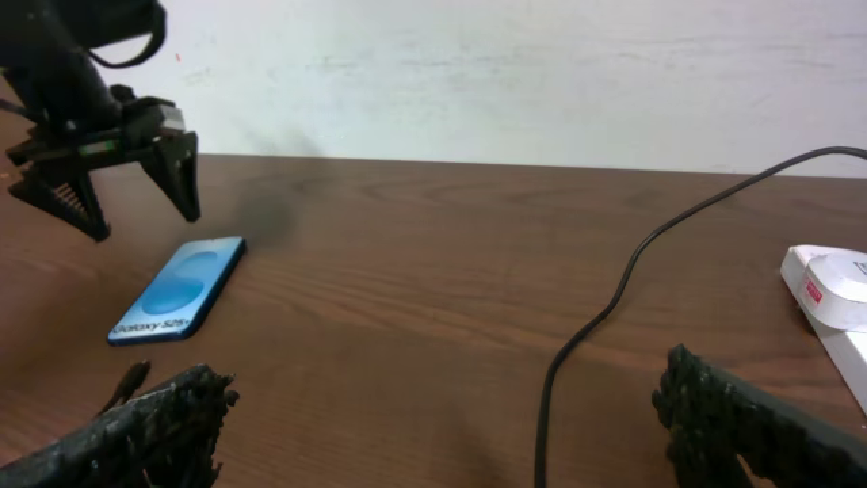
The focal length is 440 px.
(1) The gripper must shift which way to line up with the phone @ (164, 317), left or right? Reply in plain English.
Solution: With the gripper as reference, the phone @ (164, 317) sits to the left.
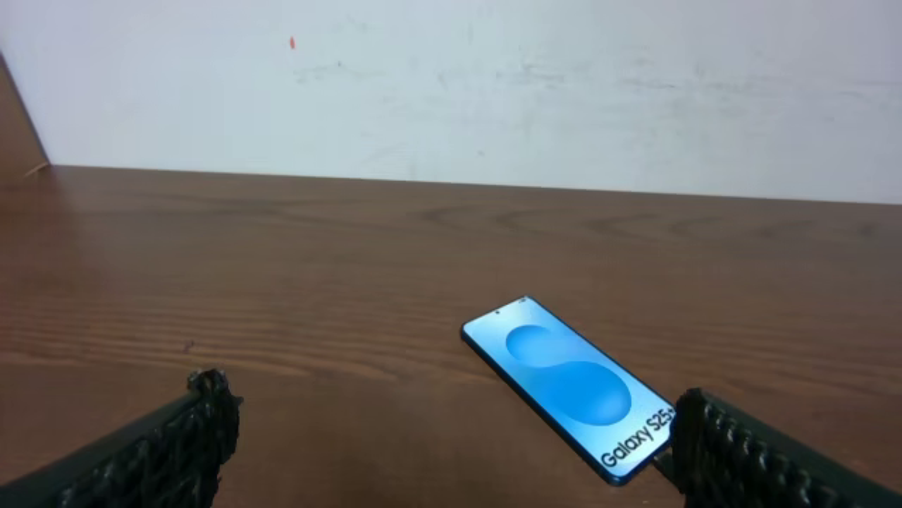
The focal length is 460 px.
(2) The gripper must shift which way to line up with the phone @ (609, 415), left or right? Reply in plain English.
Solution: With the gripper as reference, the phone @ (609, 415) sits to the right.
